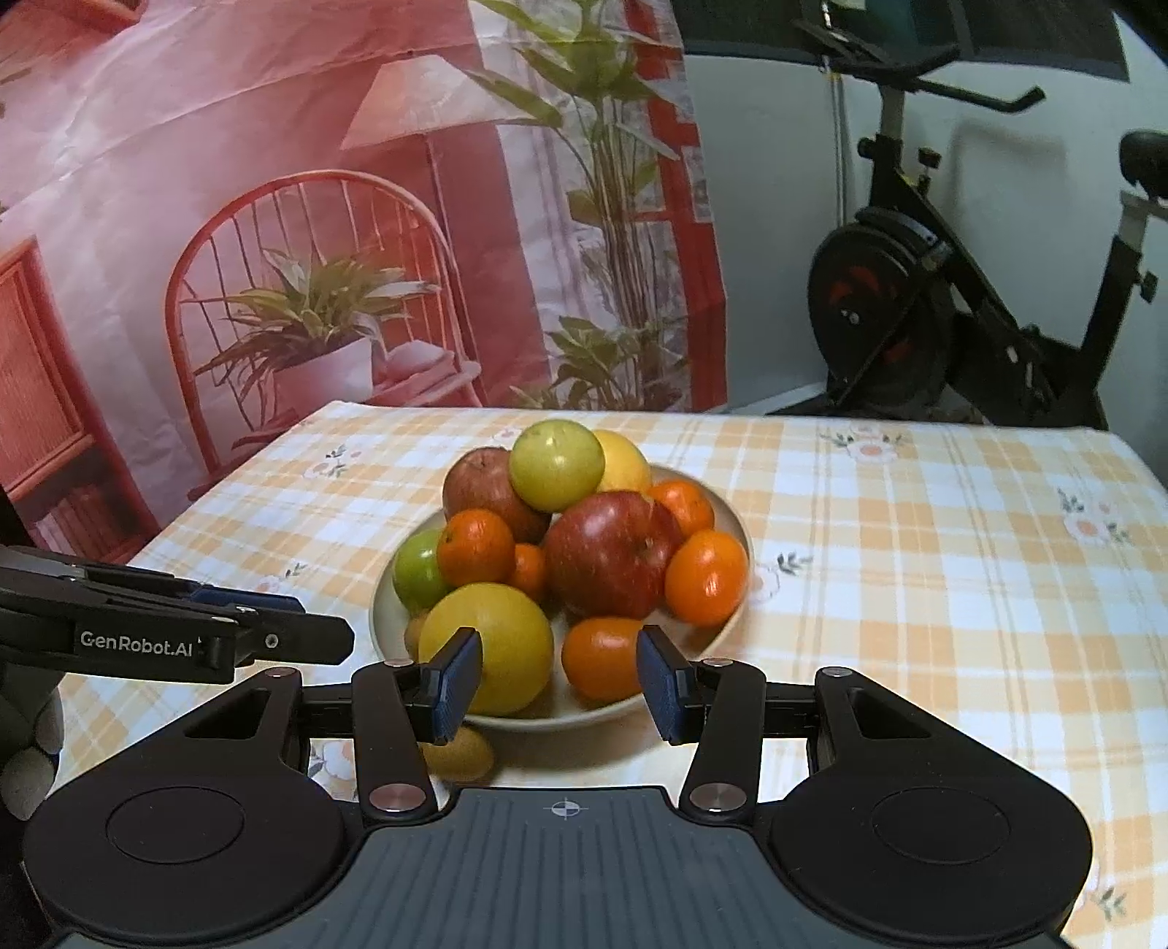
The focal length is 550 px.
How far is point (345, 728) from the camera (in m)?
0.09
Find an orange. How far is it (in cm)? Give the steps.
Pixel: (707, 574)
Edges: (707, 530), (707, 625)
Apparent size = 625 - 530 = 95 px
Physical size ~ 4.1 cm
Depth = focal length * physical size / apparent size = 550 * 4.1 / 95 = 23.7 cm
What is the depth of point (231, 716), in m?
0.07
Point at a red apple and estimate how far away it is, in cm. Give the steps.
Pixel: (610, 548)
Edges: (543, 551), (672, 556)
Apparent size = sqrt((672 - 543)**2 + (556 - 551)**2) = 129 px
Physical size ~ 5.8 cm
Depth = focal length * physical size / apparent size = 550 * 5.8 / 129 = 24.7 cm
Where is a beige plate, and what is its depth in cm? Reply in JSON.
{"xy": [387, 620], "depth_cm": 26.8}
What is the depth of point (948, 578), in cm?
22.9
